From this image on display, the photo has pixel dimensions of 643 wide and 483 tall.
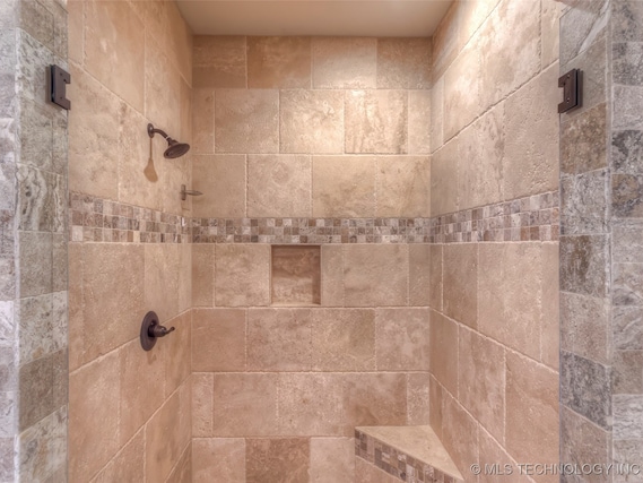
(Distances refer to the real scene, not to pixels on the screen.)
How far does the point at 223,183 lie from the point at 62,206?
1.21m

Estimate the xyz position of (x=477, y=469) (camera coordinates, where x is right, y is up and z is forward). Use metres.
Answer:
(0.64, -0.93, 1.49)

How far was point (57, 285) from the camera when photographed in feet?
2.91

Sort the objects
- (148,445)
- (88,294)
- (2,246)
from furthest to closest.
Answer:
(148,445) → (88,294) → (2,246)

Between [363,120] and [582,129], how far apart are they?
137cm

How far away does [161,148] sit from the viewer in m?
1.64

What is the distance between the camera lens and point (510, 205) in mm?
1251

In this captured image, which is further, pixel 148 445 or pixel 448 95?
pixel 448 95

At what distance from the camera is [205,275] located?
2.09m

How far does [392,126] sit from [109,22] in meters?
1.45

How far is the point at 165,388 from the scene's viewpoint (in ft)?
5.57

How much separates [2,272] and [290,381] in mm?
1595

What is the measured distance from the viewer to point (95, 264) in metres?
1.13

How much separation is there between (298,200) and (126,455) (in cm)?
141

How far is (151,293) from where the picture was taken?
1.56 m

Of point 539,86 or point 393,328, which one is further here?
point 393,328

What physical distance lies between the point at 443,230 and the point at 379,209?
1.28 feet

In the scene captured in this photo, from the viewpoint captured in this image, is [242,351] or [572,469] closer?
[572,469]

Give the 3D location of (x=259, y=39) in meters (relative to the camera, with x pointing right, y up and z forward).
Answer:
(-0.36, 1.17, 2.09)

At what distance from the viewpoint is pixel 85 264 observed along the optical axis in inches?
42.2

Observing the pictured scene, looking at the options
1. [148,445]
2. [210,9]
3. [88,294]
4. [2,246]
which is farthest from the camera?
[210,9]

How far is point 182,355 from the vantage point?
6.31 feet

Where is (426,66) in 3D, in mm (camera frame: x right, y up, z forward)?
(613, 1023, 2121)
